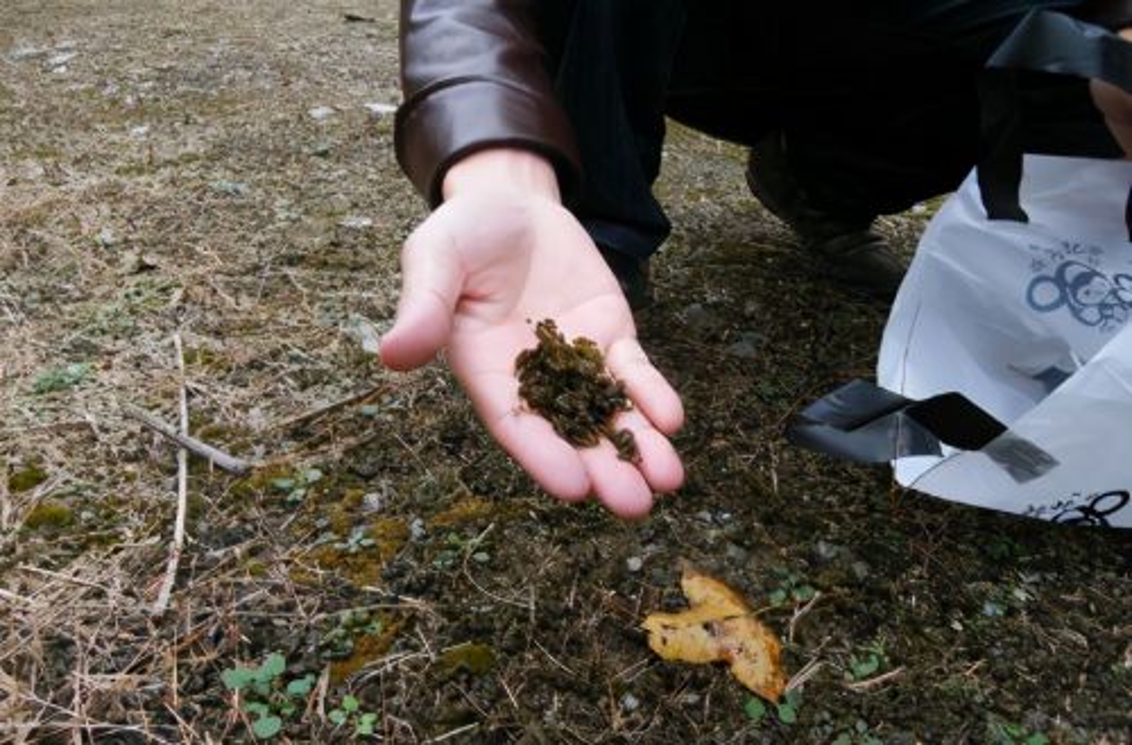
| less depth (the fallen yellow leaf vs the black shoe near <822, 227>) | the fallen yellow leaf |
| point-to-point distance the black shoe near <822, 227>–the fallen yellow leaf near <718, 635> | 20 inches |
